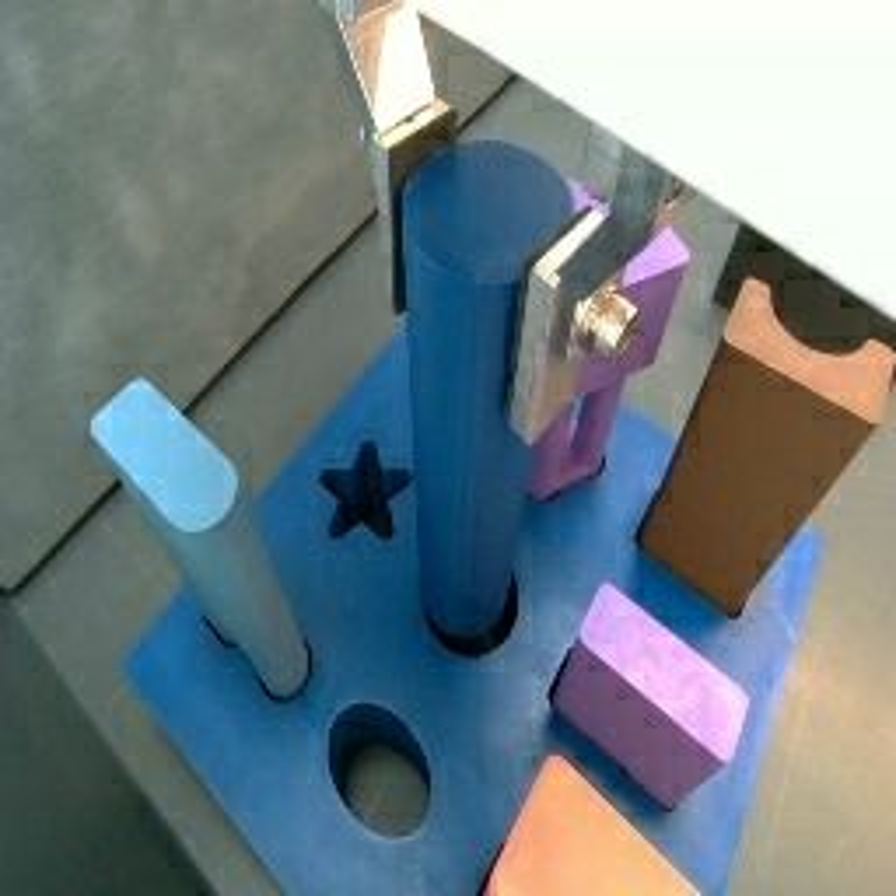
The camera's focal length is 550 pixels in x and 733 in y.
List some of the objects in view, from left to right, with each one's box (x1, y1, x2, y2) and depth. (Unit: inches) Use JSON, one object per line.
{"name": "light blue block", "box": [91, 382, 308, 696], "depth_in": 5.9}
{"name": "blue shape sorting board", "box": [126, 332, 819, 896], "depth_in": 8.7}
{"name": "orange block", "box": [483, 756, 696, 896], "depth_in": 4.3}
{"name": "purple block", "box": [528, 182, 690, 500], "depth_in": 10.2}
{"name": "purple block", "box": [553, 584, 749, 808], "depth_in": 6.8}
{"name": "brown block", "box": [637, 280, 892, 616], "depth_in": 7.0}

